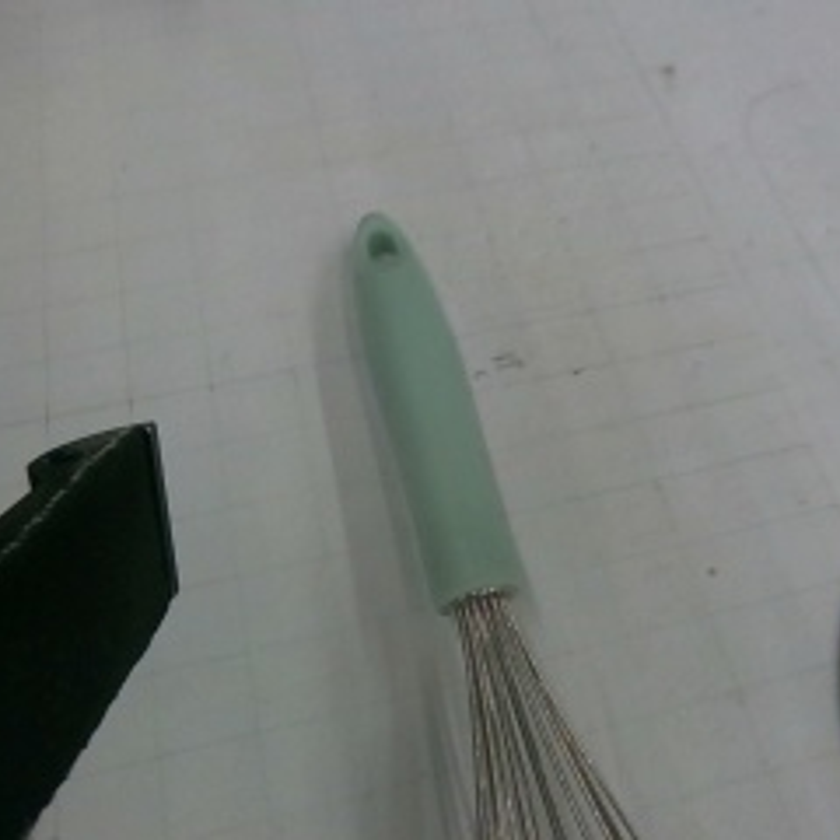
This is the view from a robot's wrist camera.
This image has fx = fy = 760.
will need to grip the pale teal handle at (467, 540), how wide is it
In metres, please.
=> 0.023m
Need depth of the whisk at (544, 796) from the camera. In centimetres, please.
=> 17.8cm
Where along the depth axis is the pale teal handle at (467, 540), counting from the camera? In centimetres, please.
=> 18.1cm
